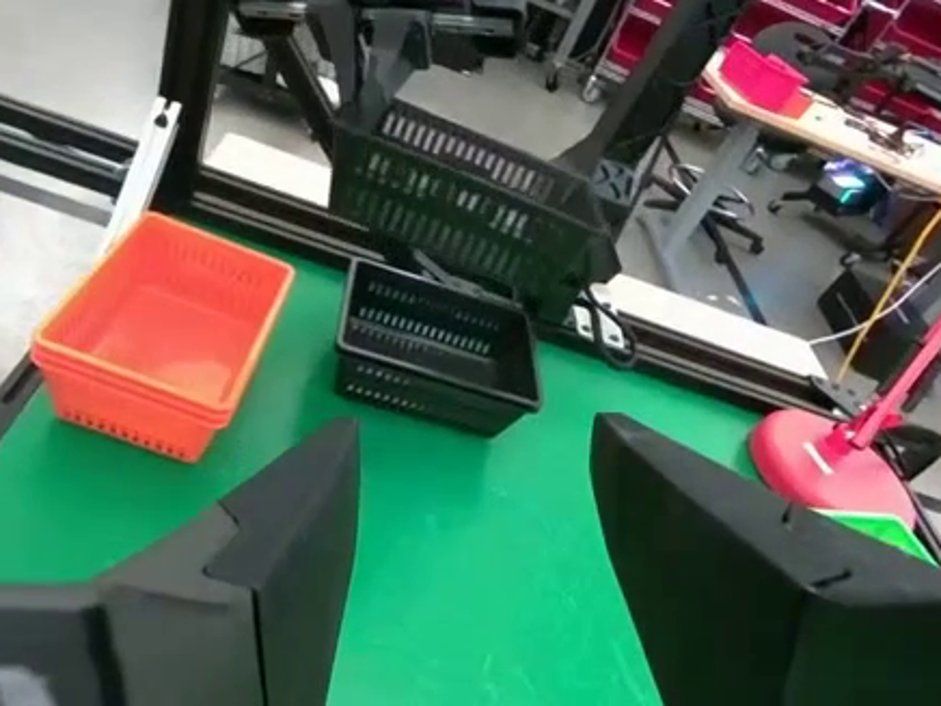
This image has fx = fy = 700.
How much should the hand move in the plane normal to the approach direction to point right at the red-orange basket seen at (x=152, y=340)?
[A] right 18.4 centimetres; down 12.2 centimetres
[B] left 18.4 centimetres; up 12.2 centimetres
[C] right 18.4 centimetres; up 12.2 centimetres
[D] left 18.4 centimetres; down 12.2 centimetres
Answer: D
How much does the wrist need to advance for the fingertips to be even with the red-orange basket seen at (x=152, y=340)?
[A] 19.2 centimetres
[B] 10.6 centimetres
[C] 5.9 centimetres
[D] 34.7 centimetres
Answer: D
